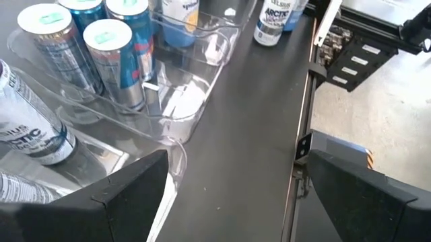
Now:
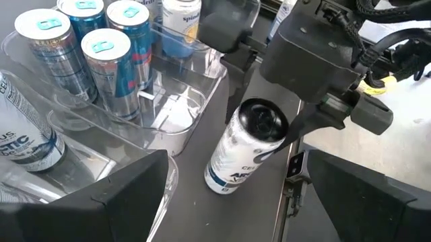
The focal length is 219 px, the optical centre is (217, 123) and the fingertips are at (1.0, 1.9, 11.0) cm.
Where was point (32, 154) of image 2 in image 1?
[45, 147]
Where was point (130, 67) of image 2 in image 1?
[133, 57]
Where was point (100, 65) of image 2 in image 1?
[104, 56]
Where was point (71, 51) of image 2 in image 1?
[74, 45]
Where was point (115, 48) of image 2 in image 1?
[117, 38]
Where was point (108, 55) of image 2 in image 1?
[111, 45]
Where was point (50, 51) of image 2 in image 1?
[54, 45]
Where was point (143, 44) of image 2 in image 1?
[144, 34]
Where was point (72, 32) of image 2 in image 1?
[74, 25]
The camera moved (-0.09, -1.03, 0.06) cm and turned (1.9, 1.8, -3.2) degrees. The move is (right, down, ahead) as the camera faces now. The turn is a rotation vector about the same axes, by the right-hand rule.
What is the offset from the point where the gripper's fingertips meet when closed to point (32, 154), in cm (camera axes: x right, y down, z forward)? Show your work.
In image 1: (45, 147)
Lens distortion: small
Corrected for the turn = (45, 147) rotated by (-1.9, -1.8, 3.2) degrees = (32, 145)
Disparity in y = 145 − 154 = -9 px, too small to triangulate
Depth by eye ≈ 25.1 cm
Right of the camera ≈ -21.4 cm
Down from the camera ≈ 3.6 cm
From the fingertips = (right, down, depth) − fingertips = (-21.4, 3.6, 25.1) − (1.0, 1.9, 11.0) = (-22.4, 1.7, 14.1) cm
If I closed now, would that point be between the fingertips? no
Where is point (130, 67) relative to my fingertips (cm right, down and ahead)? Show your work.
In image 1: (133, 57)
Lens distortion: small
Corrected for the turn = (133, 57) rotated by (-1.9, -1.8, 3.2) degrees = (130, 59)
Disparity in y = 59 − 67 = -8 px, too small to triangulate
Depth by eye ≈ 27.5 cm
Right of the camera = (x − centre x) × depth ÷ focal length = (130 − 217) × 27.5 ÷ 219 = -10.9 cm
Down from the camera = (y − centre y) × depth ÷ focal length = (67 − 123) × 27.5 ÷ 219 = -7.0 cm
From the fingertips = (right, down, depth) − fingertips = (-10.9, -7.0, 27.5) − (1.0, 1.9, 11.0) = (-11.9, -8.9, 16.5) cm
If I closed now, would that point be between the fingertips? no
